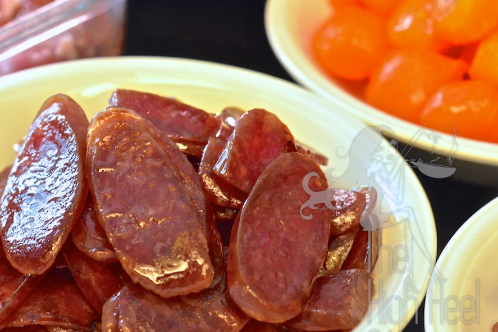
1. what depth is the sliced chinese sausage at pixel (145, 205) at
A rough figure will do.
8 in
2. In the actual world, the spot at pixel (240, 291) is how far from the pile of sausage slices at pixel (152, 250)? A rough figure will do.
1 in
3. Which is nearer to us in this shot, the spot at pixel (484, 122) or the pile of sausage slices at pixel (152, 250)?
the pile of sausage slices at pixel (152, 250)
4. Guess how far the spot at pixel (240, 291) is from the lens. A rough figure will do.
8 in
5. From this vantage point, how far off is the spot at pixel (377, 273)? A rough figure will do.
9 in
